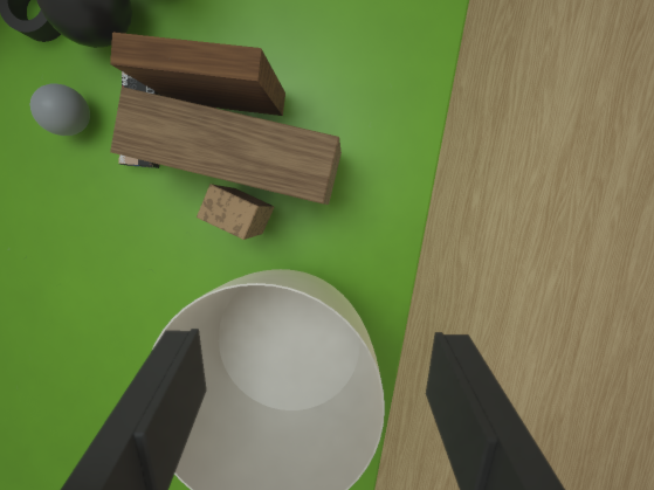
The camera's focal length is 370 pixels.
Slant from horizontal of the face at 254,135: 0 deg
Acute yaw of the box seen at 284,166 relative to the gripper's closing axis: 13 deg
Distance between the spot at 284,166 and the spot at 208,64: 80 mm
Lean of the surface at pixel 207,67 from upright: 90 deg
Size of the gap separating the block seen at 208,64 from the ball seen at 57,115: 71 mm
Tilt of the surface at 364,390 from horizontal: 82 deg
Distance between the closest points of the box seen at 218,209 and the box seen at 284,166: 5 mm
